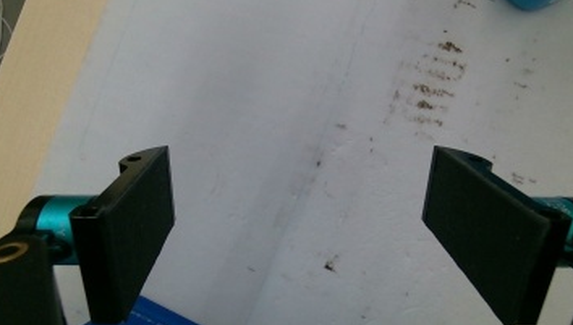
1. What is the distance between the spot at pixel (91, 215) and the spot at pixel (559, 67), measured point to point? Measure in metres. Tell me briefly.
That's roughly 0.30 m.
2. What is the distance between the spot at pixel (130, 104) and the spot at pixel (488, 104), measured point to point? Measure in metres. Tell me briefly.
That's roughly 0.27 m.
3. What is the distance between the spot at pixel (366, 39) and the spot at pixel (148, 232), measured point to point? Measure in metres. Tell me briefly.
That's roughly 0.22 m.
